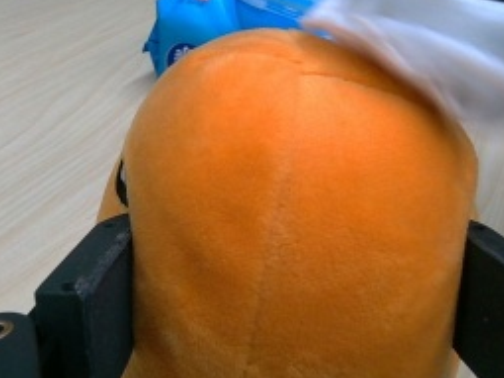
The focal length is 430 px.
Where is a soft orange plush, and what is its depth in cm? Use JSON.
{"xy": [299, 165], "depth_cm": 6.7}
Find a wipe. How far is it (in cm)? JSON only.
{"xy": [471, 46], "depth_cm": 8.1}
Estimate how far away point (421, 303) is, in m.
0.07
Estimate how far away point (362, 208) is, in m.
0.07
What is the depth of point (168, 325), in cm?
7.6
